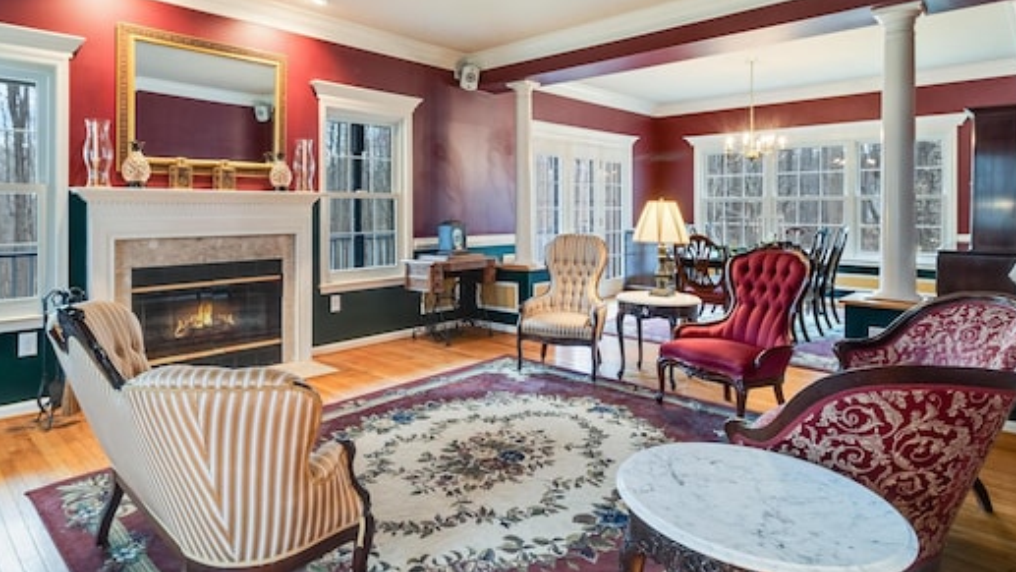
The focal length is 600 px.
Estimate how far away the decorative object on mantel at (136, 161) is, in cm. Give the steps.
Edges: (135, 140), (135, 186)
Real span ~ 30.9 cm
Span in the image = 186 - 140 = 46 px
Depth = focal length * real span / span in the image = 600 * 30.9 / 46 = 403.0 cm
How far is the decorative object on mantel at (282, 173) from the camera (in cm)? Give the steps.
Edges: (280, 152), (280, 190)
Real span ~ 30.3 cm
Span in the image = 190 - 152 = 38 px
Depth = focal length * real span / span in the image = 600 * 30.3 / 38 = 478.4 cm
